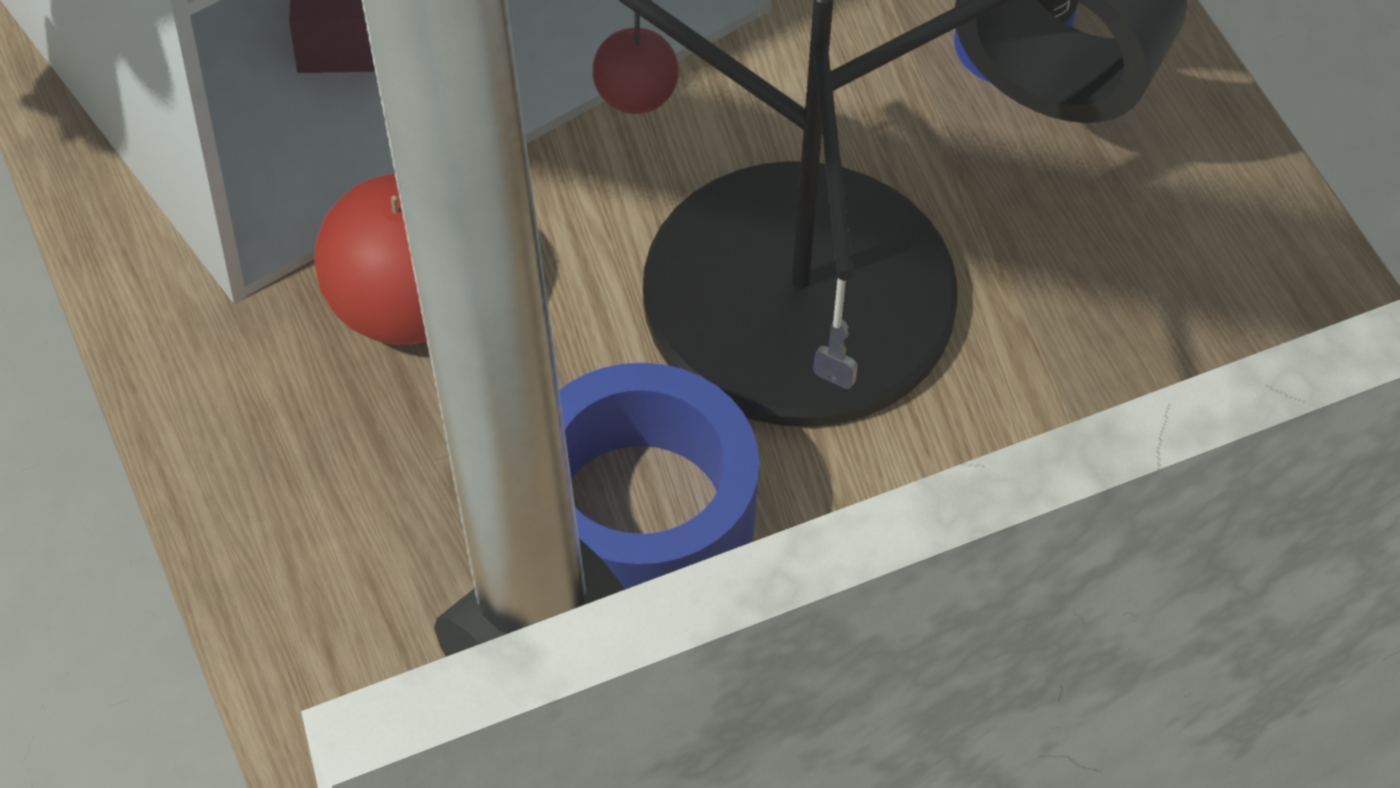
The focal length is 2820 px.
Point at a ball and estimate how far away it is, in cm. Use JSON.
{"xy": [635, 71], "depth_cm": 127.6}
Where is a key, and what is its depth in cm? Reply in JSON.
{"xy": [836, 359], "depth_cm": 119.5}
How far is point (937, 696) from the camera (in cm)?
72.6
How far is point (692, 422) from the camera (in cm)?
129.4
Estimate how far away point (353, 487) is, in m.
1.312
